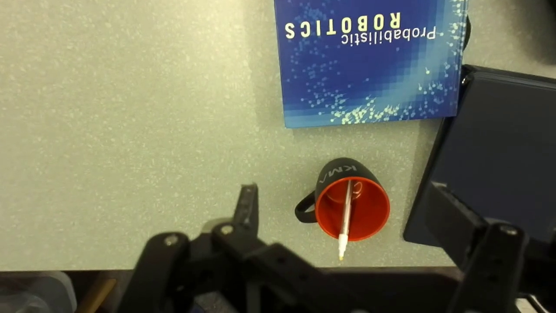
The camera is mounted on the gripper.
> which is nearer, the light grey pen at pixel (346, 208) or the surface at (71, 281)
The light grey pen at pixel (346, 208)
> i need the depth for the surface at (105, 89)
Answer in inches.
17.1 in
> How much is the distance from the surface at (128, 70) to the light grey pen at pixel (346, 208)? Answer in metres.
0.339 m
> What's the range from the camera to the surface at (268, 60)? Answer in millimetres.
407 mm
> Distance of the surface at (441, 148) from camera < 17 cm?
No
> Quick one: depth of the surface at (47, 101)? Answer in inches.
17.5 in
